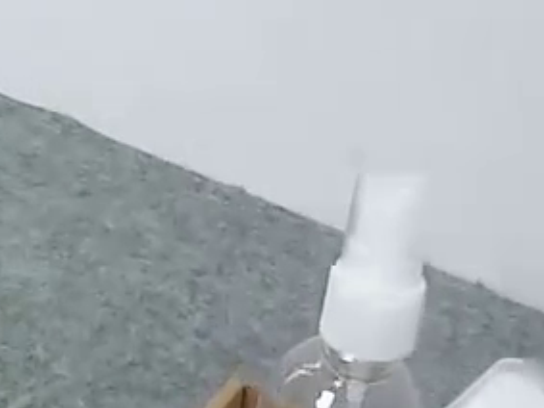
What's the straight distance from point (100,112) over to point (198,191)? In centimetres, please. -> 7.5 cm
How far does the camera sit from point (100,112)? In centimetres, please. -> 47.6 cm
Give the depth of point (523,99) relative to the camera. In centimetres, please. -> 38.5 cm
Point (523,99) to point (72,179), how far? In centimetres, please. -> 21.5 cm
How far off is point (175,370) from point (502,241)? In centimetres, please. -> 16.9 cm
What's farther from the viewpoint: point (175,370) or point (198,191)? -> Point (198,191)
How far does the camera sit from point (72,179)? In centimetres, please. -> 43.9 cm
